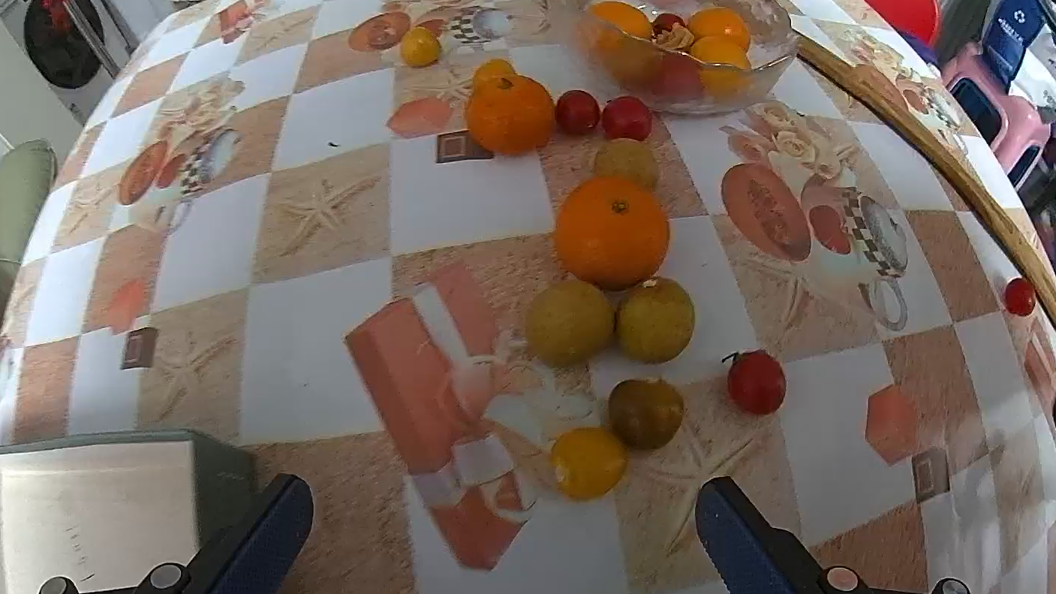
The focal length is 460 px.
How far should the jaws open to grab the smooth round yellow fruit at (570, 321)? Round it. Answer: around 3 cm
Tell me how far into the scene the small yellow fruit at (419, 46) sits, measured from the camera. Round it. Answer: around 21 cm
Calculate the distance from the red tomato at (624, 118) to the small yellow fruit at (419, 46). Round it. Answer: around 12 cm
